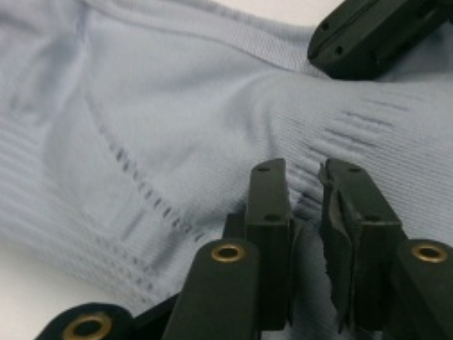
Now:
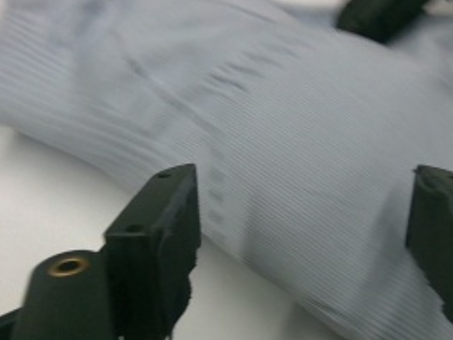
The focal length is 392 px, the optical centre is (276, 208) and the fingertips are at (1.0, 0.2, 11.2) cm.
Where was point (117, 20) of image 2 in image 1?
[89, 72]
